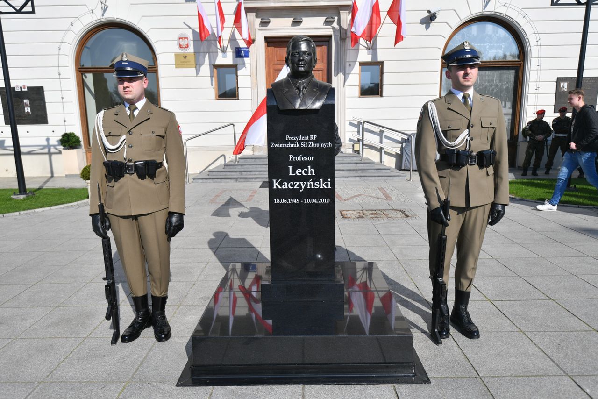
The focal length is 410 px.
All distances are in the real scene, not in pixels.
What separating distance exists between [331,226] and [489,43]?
37.9 feet

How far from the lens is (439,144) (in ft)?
10.2

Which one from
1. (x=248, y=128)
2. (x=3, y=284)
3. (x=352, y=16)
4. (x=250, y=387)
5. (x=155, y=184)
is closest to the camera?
(x=250, y=387)

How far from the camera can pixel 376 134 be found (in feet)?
39.9

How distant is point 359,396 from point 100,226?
2.16 metres

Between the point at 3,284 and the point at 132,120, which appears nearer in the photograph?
the point at 132,120

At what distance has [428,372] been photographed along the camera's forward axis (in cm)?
269

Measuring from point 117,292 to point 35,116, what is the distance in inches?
422

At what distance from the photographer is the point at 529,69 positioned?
11.9m

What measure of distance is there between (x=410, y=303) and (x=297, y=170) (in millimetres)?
1657

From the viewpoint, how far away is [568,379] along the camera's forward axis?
2543 millimetres

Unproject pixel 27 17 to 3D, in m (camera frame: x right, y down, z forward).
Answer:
(-7.87, -5.27, 11.77)

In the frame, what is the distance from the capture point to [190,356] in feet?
9.55

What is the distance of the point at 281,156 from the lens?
3.13 meters

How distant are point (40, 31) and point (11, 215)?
701 cm

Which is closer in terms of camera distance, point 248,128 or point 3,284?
point 3,284

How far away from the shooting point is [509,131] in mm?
12516

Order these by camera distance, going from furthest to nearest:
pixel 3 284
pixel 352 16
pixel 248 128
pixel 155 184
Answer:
pixel 352 16 > pixel 248 128 > pixel 3 284 > pixel 155 184

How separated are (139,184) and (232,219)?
3.96 metres

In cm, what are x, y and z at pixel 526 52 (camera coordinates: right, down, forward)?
(666, -430, 1189)

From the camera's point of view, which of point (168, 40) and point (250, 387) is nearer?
point (250, 387)

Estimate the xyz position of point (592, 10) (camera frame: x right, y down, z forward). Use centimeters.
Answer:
(833, -536, 1152)

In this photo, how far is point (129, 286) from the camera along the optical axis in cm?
325
